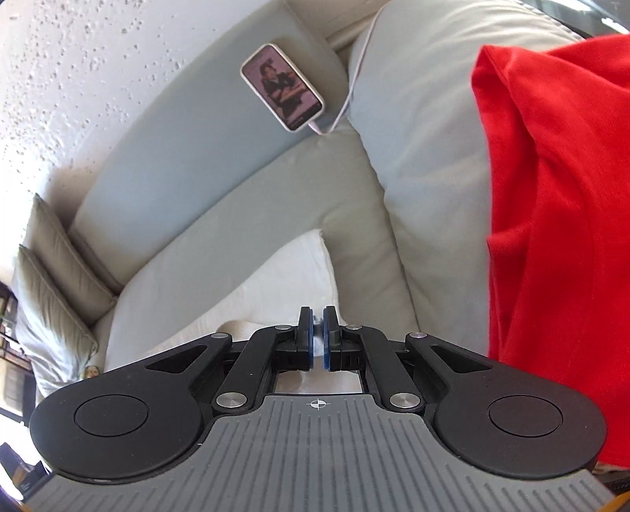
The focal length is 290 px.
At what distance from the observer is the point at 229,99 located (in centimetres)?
45.2

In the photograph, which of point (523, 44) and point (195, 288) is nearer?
point (523, 44)

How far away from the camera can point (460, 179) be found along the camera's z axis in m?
0.208

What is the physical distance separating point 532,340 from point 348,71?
472 mm

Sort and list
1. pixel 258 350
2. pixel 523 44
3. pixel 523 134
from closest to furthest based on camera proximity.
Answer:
pixel 258 350 → pixel 523 134 → pixel 523 44

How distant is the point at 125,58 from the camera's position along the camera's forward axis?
43.0 centimetres

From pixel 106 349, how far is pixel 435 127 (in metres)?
0.907

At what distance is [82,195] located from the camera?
2.249ft

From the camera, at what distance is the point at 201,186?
553mm

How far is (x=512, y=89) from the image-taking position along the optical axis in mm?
119

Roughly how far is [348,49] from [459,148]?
351mm

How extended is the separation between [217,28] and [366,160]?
0.432m

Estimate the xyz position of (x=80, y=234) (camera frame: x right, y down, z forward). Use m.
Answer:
(-0.744, -0.052, 0.680)

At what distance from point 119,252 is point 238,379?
2.725 feet

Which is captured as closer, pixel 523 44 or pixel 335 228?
pixel 523 44

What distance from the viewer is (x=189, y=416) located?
0.050m

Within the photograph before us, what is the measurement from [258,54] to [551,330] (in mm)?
518

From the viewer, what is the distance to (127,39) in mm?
397

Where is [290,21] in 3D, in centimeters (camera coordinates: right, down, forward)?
(-5.1, -37.9, 37.3)

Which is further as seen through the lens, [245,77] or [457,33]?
[245,77]

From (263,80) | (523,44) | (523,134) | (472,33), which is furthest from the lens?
(263,80)

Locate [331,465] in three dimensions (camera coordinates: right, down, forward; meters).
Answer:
(0.002, 0.037, 0.040)

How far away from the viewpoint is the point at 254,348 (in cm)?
8.2
